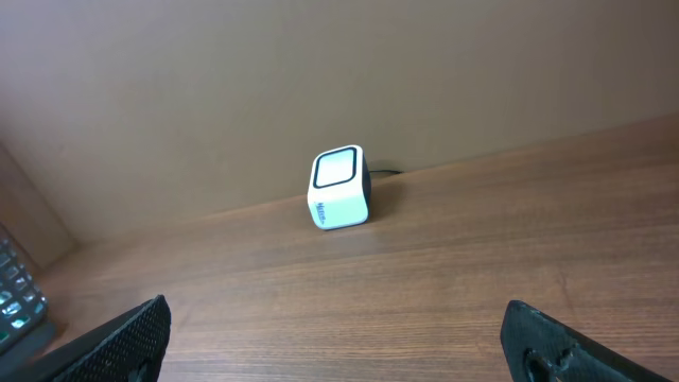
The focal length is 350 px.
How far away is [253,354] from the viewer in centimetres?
36.1

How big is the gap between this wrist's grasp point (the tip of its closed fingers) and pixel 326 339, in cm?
27.8

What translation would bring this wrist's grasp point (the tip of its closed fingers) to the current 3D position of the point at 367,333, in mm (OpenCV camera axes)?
(31, 105, 240)

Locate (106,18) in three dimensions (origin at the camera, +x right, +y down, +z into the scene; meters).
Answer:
(-0.422, -0.315, 0.626)

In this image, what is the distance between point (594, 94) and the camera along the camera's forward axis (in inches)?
19.83

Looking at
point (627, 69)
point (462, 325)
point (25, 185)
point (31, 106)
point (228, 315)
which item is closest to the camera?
point (462, 325)

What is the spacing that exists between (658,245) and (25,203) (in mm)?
1233

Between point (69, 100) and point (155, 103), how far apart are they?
218 mm

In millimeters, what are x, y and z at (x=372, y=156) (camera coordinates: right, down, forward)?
(68, -61, 636)

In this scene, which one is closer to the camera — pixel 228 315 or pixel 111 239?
pixel 228 315

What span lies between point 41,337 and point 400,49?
72.1cm

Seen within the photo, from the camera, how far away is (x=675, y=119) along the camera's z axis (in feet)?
1.593

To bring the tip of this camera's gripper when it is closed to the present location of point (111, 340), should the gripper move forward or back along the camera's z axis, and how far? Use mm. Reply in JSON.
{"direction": "back", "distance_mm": 24}

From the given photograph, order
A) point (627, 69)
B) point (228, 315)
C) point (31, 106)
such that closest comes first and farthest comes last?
point (228, 315) → point (627, 69) → point (31, 106)

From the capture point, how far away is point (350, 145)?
0.584 meters

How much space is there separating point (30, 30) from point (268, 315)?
0.752 meters

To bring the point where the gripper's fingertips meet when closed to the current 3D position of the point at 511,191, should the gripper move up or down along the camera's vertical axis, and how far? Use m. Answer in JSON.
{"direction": "up", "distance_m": 0.033}

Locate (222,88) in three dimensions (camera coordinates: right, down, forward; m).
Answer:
(-0.212, -0.188, 0.639)

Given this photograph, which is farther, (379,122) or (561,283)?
(379,122)

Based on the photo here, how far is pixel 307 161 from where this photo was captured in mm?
672

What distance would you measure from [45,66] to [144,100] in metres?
0.232

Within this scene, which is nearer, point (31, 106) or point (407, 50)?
point (407, 50)

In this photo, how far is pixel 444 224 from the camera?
45.1cm

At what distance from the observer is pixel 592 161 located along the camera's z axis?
0.461m

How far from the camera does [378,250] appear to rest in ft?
1.475

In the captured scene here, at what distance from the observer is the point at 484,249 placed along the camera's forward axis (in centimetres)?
38.4

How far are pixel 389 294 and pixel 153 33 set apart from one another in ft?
1.993
